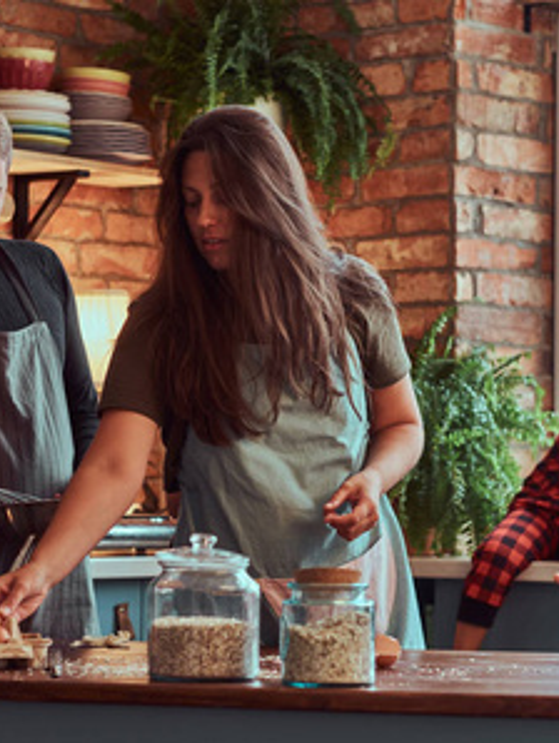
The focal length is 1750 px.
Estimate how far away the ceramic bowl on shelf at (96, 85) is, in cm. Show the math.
Edge pixels: (62, 85), (130, 85)
Physical size ≈ 16.2 cm
Apparent size = 130 - 62 = 68 px
Depth = focal length × physical size / apparent size = 1750 × 16.2 / 68 = 416.9 cm
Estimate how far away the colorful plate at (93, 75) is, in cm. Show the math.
Edge pixels: (65, 70), (130, 78)
Physical size ≈ 15.6 cm
Apparent size = √((130 - 65)² + (78 - 70)²) = 65 px
Depth = focal length × physical size / apparent size = 1750 × 15.6 / 65 = 420.0 cm
